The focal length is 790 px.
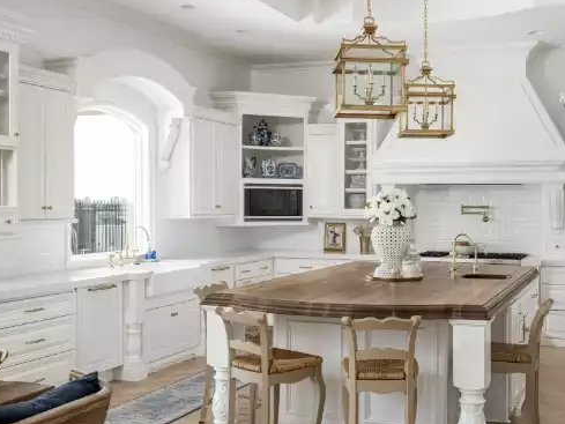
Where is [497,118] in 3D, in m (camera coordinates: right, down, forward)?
(2.06, -0.90, 7.48)

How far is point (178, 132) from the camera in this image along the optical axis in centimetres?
740

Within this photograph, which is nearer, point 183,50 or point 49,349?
point 49,349

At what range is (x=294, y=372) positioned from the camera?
159 inches

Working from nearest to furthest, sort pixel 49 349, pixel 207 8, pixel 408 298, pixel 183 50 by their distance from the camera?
pixel 408 298 < pixel 49 349 < pixel 207 8 < pixel 183 50

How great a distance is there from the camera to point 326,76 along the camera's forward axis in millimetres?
8722

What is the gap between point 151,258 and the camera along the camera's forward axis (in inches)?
283

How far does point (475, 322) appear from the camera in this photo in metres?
3.90

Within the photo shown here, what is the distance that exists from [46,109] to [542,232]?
4771 mm

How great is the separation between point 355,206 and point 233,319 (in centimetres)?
449

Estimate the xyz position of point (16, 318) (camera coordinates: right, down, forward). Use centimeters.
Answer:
(-164, 66, 506)

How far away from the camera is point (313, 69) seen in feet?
28.7

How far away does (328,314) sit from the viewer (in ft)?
13.0

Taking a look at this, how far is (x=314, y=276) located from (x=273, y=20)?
262 centimetres

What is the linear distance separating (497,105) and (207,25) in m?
2.84

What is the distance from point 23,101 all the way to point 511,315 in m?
3.53

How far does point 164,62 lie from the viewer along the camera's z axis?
6950mm

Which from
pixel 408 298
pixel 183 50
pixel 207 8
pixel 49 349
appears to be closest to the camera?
pixel 408 298

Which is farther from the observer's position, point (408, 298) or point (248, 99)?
point (248, 99)

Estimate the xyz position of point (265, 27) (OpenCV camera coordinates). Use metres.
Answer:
(-0.15, -1.64, 7.04)

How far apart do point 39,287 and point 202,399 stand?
128 cm

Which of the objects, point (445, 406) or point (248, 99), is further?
point (248, 99)

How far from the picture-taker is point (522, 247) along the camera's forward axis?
7896 millimetres
